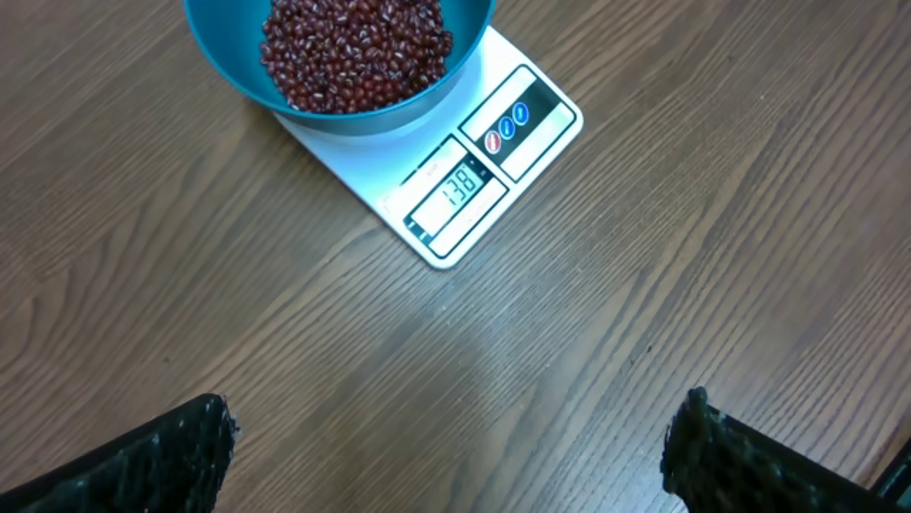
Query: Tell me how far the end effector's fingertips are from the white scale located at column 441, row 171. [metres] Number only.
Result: 0.236
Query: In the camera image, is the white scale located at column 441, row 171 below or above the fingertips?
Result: Above.
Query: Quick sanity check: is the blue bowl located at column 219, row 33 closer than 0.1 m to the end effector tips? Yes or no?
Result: No.
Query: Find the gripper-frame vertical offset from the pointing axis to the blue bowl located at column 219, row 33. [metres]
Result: 0.072 up
